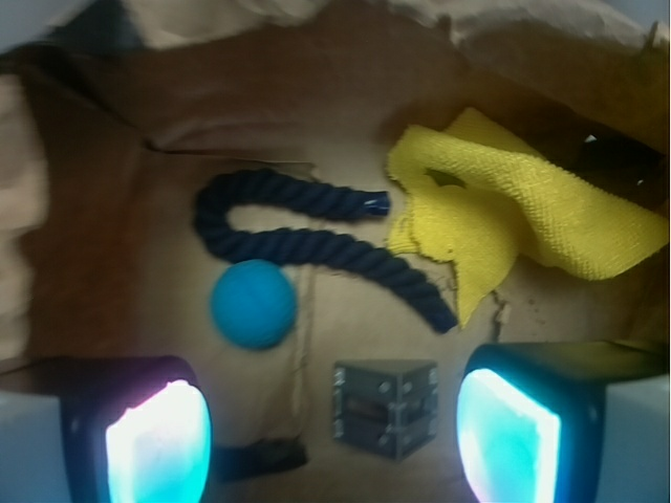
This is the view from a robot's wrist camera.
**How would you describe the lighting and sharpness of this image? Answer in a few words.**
Dim and slightly blurry, with bright glowing spots

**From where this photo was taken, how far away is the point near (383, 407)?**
roughly 19.5 cm

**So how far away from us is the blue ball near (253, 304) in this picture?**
roughly 19.0 cm

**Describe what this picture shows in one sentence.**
A gripper with two glowing fingertips is above a brown surface holding a blue ball, a dark navy rope, a yellow cloth and a grey metal bracket-like object.

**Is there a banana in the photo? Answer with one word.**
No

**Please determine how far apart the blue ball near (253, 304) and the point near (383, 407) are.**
roughly 9.4 cm

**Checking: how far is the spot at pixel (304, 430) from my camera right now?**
roughly 21.6 cm

